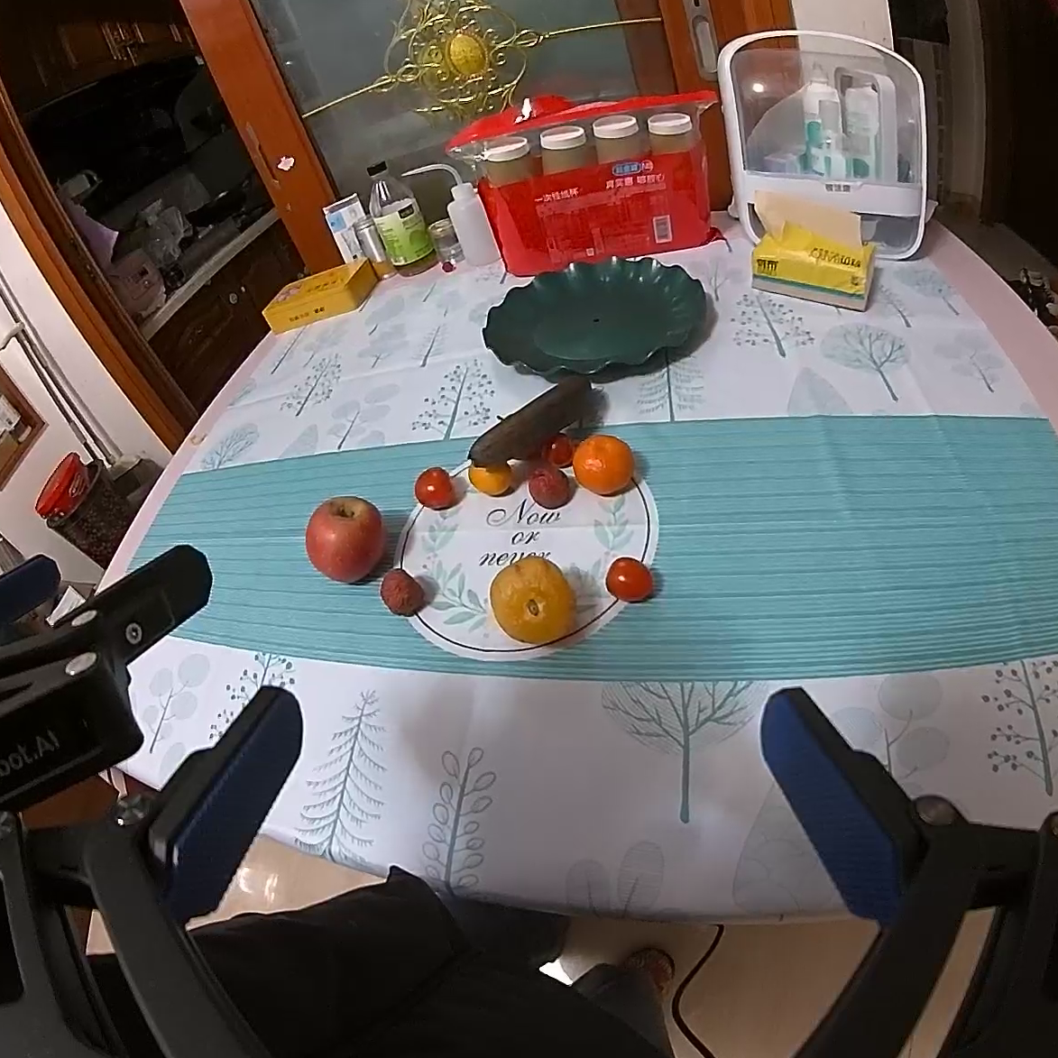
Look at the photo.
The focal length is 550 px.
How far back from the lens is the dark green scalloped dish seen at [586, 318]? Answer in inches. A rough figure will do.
Depth: 23 inches.
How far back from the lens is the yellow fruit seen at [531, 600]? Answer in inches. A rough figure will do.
Depth: 13 inches.
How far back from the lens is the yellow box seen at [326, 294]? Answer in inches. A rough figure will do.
Depth: 30 inches.
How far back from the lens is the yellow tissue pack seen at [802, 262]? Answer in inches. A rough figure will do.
Depth: 19 inches.
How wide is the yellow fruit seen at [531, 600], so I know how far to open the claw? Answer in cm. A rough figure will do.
Maybe 5 centimetres.
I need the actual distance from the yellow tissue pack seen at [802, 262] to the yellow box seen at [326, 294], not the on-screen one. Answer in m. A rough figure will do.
It comes to 0.68 metres.
